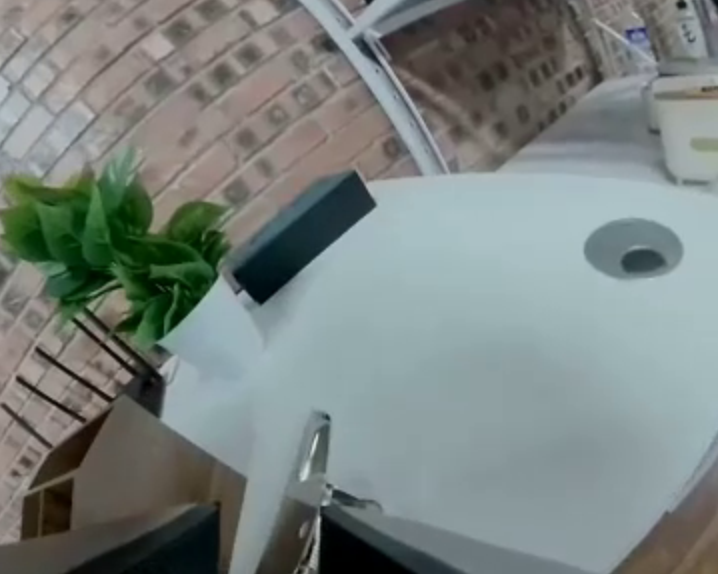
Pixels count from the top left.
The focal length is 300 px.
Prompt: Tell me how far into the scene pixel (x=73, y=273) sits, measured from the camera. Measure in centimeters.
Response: About 20.7 centimeters

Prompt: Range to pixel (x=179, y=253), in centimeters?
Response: About 24.8 centimeters

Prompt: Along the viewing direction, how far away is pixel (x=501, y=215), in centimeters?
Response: About 28.9 centimeters

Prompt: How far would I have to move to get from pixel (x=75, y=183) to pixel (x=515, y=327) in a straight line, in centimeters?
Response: About 36.1 centimeters

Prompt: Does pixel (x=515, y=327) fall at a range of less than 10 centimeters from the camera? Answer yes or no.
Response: No

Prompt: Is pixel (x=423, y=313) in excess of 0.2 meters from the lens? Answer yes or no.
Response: Yes

